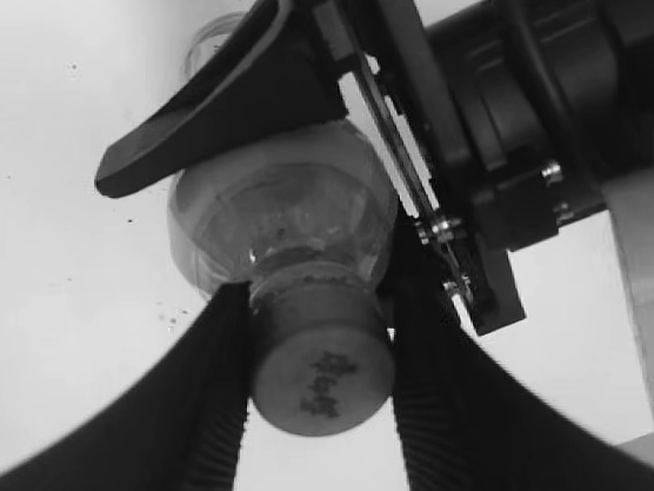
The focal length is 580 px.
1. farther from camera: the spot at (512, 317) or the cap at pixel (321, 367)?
The spot at (512, 317) is further.
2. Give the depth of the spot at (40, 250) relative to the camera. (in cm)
Maybe 32.1 centimeters.
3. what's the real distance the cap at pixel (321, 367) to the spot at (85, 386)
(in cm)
32.0 centimeters
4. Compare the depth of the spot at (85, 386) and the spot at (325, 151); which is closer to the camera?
The spot at (325, 151) is closer.
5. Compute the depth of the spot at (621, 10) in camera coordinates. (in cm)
Estimated at 11.6 centimeters.
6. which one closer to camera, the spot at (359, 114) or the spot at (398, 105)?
It looks like the spot at (398, 105) is nearer.
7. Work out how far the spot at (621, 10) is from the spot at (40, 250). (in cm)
Just about 30.3 centimeters.
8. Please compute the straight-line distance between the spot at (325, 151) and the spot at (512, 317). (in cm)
The distance is about 9.6 centimeters.
